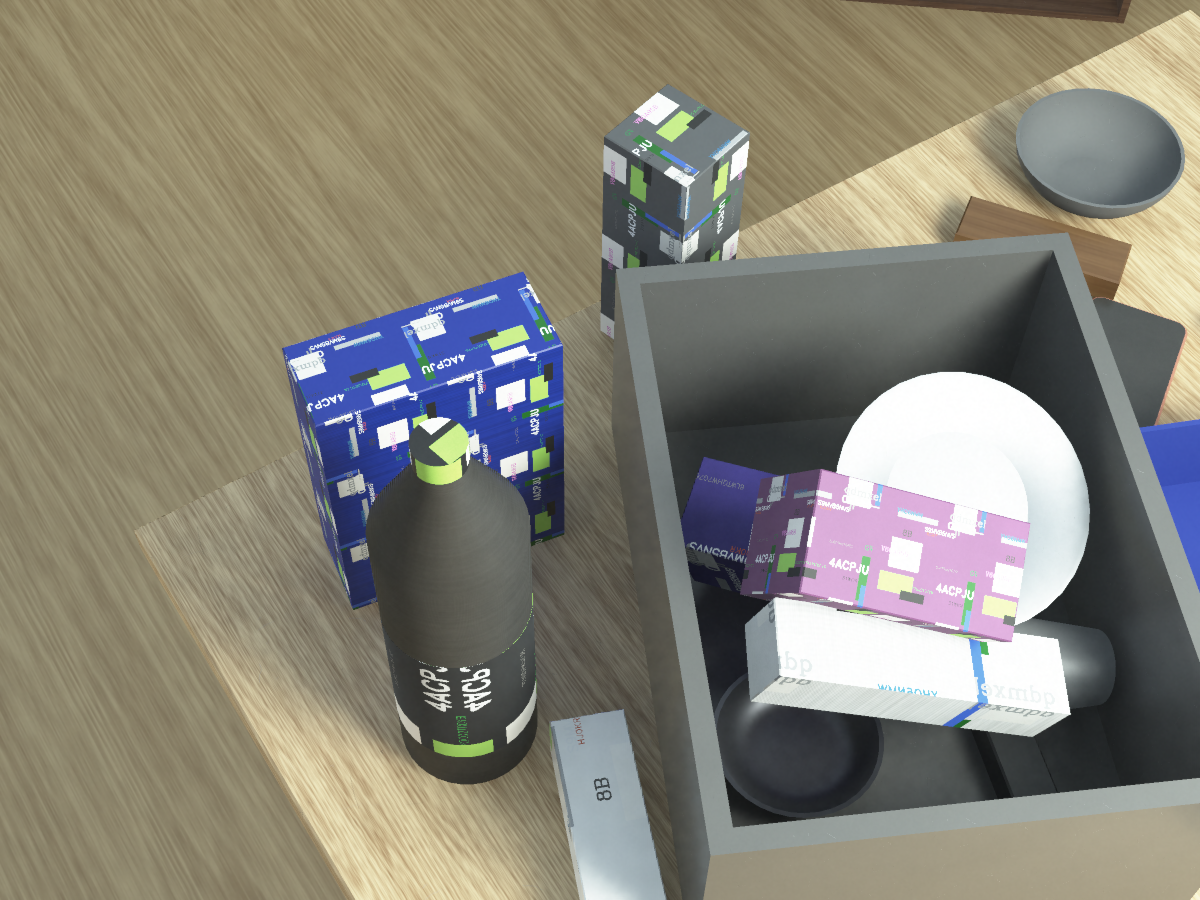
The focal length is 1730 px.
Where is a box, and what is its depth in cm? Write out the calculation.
Location: (902, 670)
Opposite edges: (746, 647), (1065, 687)
Apparent span = √((1065 - 746)² + (687 - 647)²) = 321 px
Real span ≈ 19.0 cm
Distance from the camera = focal length · real span / apparent span = 1730 · 19.0 / 321 = 102.4 cm
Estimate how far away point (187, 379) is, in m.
2.372
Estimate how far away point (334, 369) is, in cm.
101.6
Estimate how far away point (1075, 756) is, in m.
1.106
